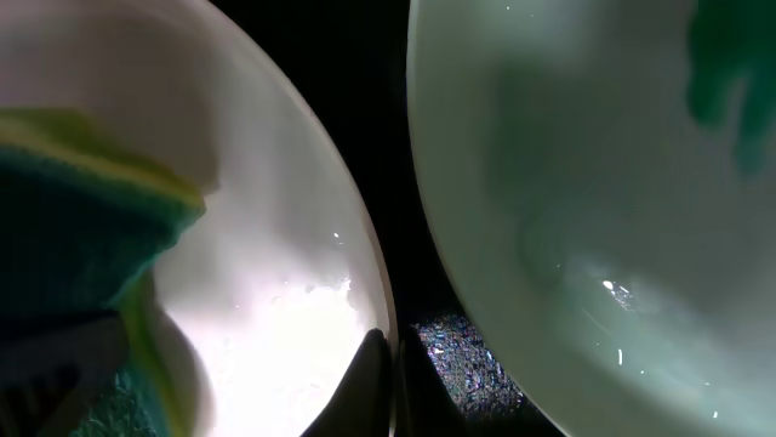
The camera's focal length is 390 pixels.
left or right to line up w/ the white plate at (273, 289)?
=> left
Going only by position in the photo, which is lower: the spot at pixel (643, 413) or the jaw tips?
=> the spot at pixel (643, 413)
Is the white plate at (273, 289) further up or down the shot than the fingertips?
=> up
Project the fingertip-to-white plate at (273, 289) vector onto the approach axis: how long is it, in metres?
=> 0.018
